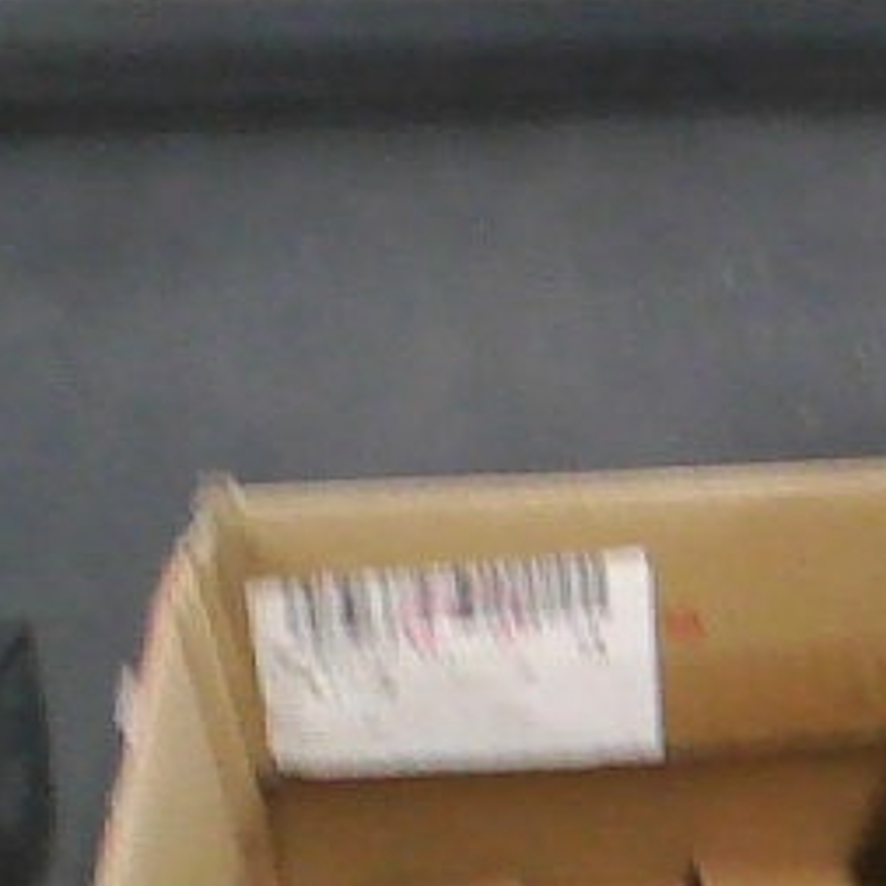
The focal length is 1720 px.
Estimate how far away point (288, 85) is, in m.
0.902
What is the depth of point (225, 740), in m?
0.408
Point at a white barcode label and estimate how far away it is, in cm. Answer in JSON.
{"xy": [457, 653], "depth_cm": 42.0}
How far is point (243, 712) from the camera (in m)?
0.418
